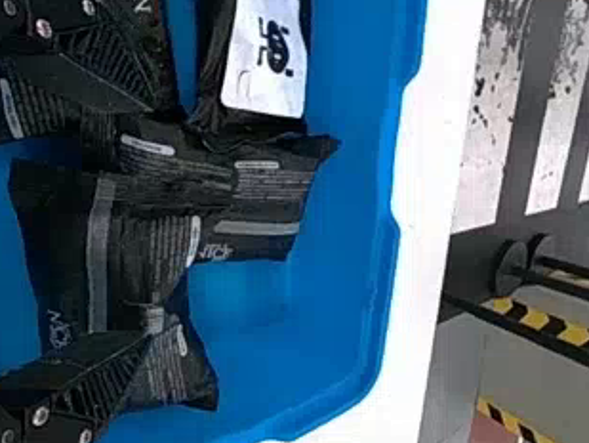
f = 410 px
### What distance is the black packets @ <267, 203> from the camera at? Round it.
Roughly 22 centimetres

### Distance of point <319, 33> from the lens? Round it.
Roughly 24 centimetres

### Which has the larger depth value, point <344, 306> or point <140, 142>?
Point <344, 306>

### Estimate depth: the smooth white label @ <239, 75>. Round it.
Roughly 20 centimetres

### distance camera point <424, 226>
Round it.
Roughly 39 centimetres

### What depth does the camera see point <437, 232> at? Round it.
Roughly 40 centimetres

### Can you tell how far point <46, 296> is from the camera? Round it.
Roughly 19 centimetres

